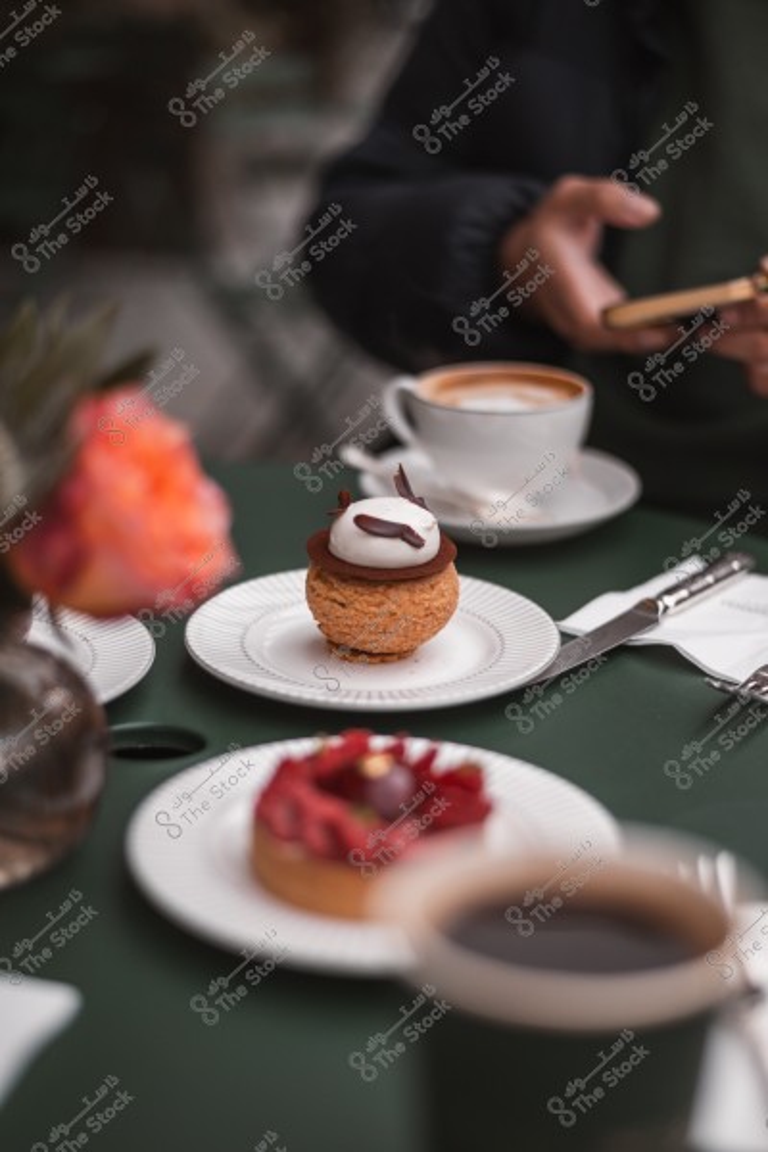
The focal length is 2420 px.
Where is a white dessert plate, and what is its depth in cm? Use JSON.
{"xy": [256, 922], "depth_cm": 79.1}
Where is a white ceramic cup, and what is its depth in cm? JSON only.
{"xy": [492, 423], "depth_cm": 116.4}
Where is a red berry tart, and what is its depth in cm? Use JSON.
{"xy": [354, 818], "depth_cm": 81.3}
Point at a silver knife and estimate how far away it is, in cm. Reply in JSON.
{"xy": [648, 613], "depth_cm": 104.4}
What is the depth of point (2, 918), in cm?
81.9
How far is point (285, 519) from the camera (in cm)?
118.4
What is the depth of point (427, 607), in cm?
100.2
